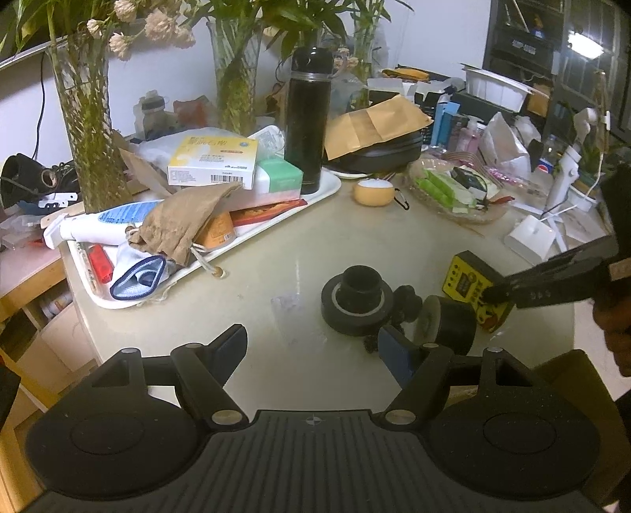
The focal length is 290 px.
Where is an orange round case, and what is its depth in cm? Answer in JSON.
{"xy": [374, 191], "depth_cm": 45.2}
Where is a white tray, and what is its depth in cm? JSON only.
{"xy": [331, 186], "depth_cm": 49.1}
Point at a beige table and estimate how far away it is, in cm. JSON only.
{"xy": [276, 245], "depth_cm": 37.8}
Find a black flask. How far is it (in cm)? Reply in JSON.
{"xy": [307, 118], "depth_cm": 40.4}
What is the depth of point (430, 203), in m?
0.48
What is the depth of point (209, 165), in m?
0.33
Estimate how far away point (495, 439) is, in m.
0.04
